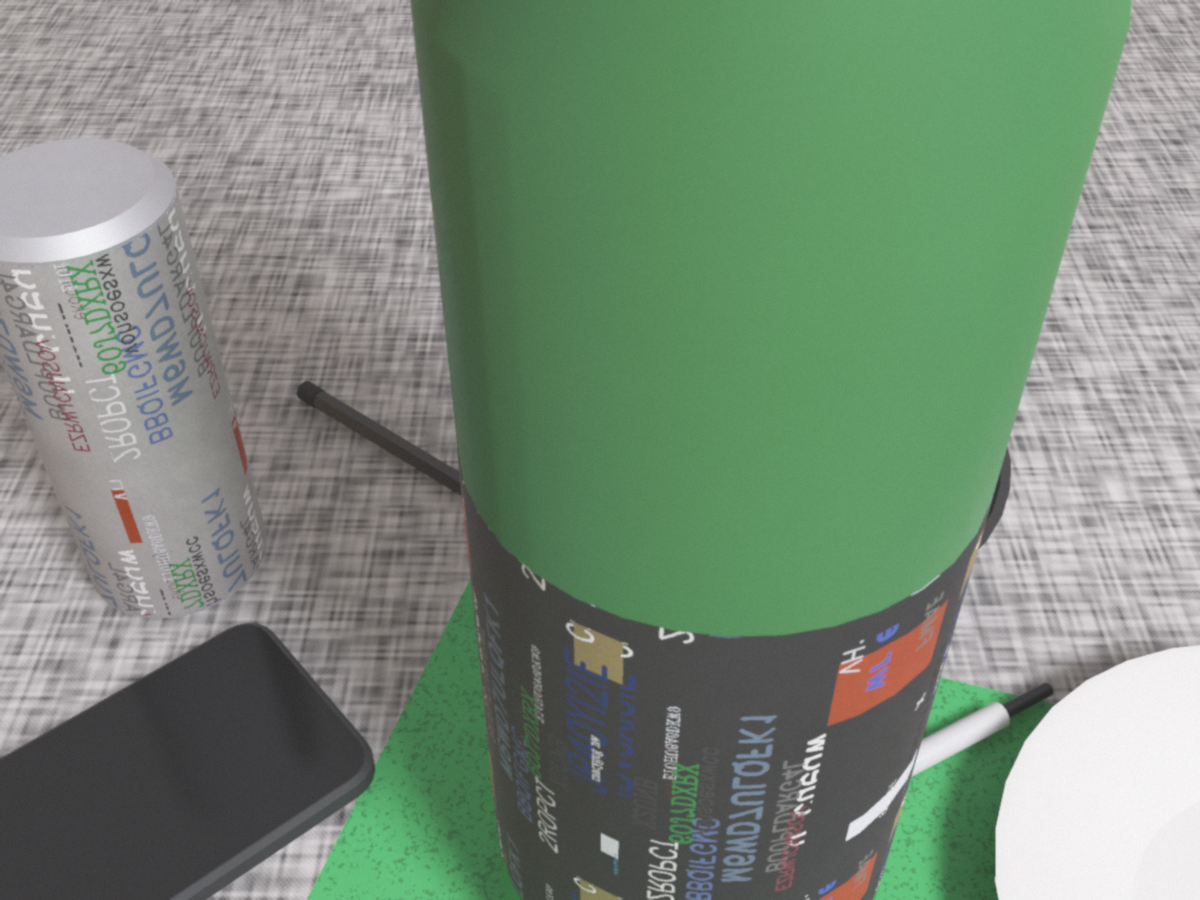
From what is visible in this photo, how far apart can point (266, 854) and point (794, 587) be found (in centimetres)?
20.3

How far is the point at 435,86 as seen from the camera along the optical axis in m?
0.15

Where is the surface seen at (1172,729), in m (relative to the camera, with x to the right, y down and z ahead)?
(0.151, 0.074, 0.340)

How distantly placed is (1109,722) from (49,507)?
0.33m

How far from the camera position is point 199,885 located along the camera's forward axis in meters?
0.31

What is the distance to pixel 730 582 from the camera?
6.84 inches

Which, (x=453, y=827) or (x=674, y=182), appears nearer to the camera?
(x=674, y=182)

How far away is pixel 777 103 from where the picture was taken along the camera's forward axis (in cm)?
12.8

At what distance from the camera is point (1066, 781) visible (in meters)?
0.33

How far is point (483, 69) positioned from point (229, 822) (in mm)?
243

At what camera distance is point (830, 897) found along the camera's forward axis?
0.25m

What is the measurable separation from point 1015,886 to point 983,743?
0.06 m

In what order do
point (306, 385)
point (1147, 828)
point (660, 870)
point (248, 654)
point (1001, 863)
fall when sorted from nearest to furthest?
point (660, 870), point (1001, 863), point (1147, 828), point (248, 654), point (306, 385)

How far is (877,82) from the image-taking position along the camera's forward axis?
0.13m

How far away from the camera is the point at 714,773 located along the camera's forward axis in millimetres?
205

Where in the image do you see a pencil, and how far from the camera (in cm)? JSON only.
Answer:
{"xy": [380, 435], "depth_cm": 43.4}

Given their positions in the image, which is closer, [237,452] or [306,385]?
[237,452]

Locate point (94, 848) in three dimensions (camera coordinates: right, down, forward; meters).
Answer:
(-0.125, 0.099, 0.319)
